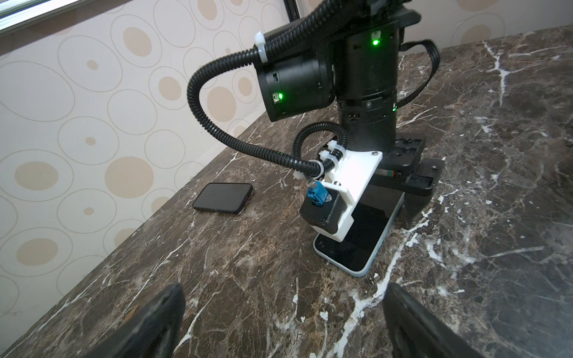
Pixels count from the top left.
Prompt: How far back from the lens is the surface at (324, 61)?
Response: around 6.4 in

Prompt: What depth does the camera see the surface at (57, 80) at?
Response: around 16.4 in

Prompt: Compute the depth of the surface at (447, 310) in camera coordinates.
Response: around 7.3 in

